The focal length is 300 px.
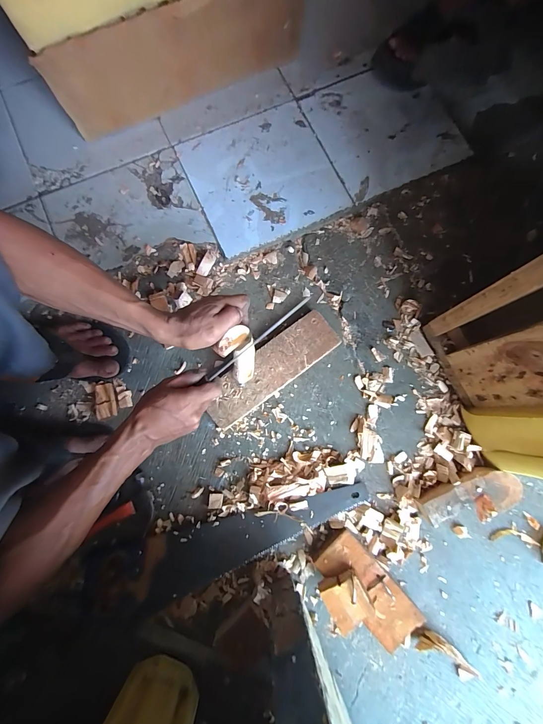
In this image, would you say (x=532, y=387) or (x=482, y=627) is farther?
(x=482, y=627)

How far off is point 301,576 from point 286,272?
21.85 inches

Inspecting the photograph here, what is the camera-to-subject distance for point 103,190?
631mm

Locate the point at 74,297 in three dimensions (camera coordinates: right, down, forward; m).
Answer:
(-0.243, -0.080, 0.372)

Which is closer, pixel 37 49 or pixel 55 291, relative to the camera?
pixel 55 291

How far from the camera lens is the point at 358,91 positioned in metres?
0.67

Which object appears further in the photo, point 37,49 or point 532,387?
point 37,49

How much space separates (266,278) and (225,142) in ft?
1.06

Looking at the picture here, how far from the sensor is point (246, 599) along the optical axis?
50.0cm

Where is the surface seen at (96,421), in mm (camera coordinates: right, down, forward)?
(-327, 111, 564)

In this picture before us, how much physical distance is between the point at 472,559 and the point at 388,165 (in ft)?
2.54

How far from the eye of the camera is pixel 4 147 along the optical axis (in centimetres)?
64.5

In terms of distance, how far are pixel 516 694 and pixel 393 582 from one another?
10.25 inches

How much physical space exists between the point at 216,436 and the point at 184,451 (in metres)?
0.06

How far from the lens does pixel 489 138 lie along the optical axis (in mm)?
655

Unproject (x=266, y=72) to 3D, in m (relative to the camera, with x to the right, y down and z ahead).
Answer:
(-0.010, -0.633, 0.662)

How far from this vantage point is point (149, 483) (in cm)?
53.5

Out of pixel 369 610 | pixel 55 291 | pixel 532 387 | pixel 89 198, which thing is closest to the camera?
pixel 55 291

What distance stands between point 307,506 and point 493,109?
91.4 centimetres

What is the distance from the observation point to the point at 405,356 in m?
0.58

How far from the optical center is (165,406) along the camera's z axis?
402 millimetres

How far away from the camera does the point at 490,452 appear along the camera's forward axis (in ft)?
1.71

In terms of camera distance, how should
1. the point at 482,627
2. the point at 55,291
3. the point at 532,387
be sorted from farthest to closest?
1. the point at 482,627
2. the point at 532,387
3. the point at 55,291
